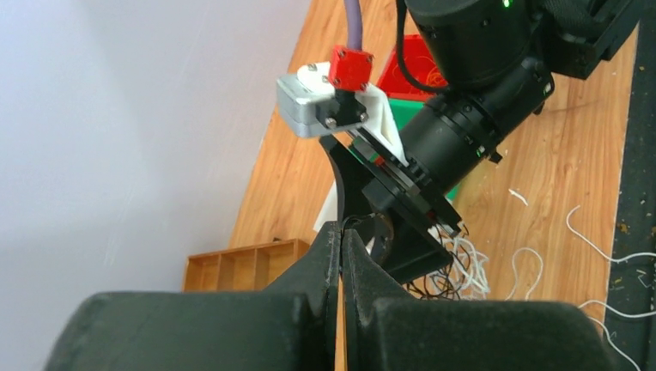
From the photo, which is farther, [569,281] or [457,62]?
[569,281]

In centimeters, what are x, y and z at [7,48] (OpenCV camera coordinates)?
(-46.7, -20.0, 55.7)

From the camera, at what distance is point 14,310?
1.906ft

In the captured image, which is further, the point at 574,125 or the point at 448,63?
the point at 574,125

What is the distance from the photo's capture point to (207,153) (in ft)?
2.631

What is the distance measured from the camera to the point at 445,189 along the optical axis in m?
0.246

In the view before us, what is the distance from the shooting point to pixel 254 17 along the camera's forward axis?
0.863 metres

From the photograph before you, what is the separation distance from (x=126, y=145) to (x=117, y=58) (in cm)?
15.1

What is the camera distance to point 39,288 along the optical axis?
1.971 ft

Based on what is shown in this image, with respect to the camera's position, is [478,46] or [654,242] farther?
[654,242]

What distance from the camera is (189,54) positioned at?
2.484ft

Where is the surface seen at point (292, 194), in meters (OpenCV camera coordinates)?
(-0.073, 0.019, 0.774)

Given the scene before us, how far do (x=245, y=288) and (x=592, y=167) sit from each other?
593mm

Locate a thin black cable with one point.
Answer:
[347,222]

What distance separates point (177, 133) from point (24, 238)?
300 millimetres

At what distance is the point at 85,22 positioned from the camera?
2.045ft

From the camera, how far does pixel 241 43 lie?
843 mm

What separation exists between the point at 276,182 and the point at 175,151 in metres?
0.213
